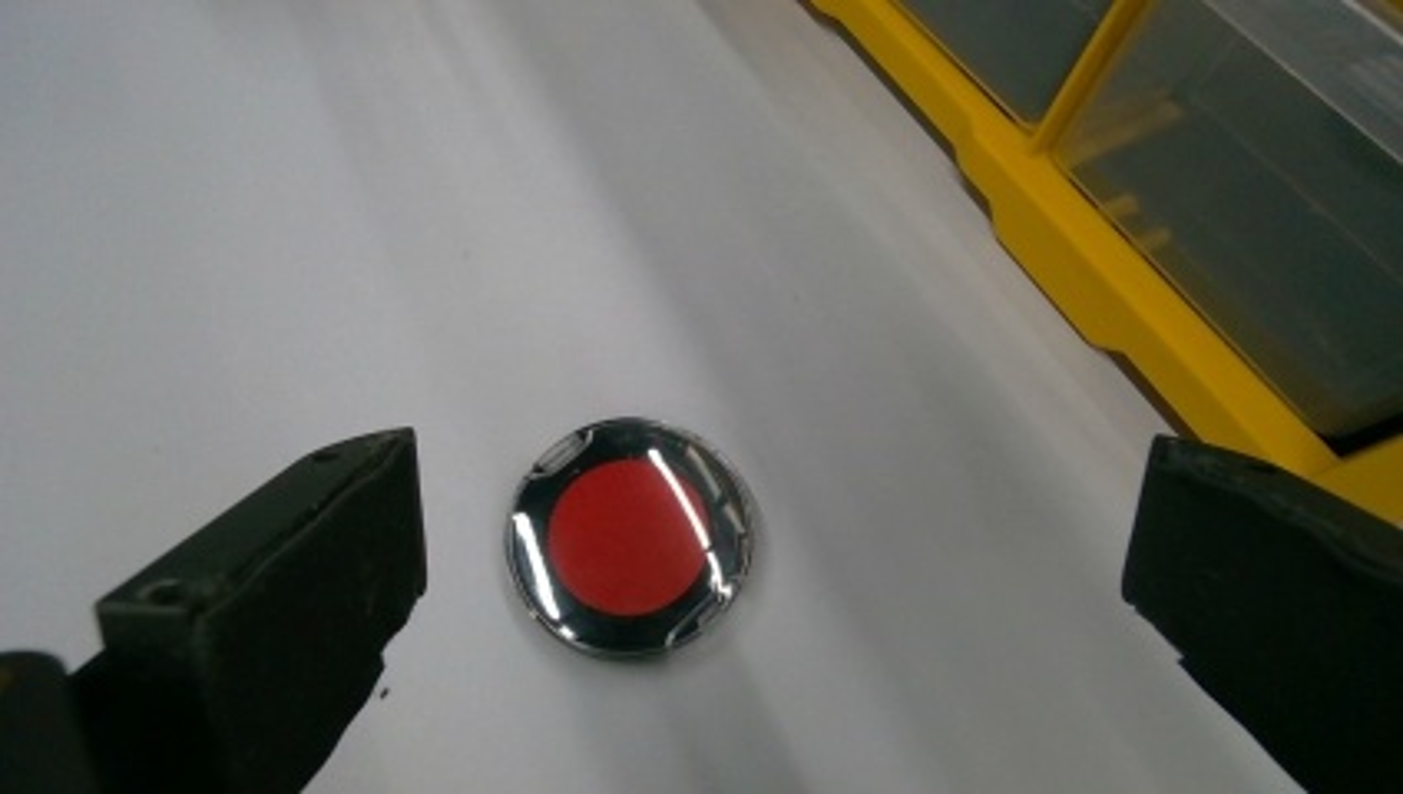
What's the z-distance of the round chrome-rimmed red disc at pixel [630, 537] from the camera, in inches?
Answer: 7.1 in or so.
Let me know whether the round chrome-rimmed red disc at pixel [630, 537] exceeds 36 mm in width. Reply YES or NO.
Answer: YES
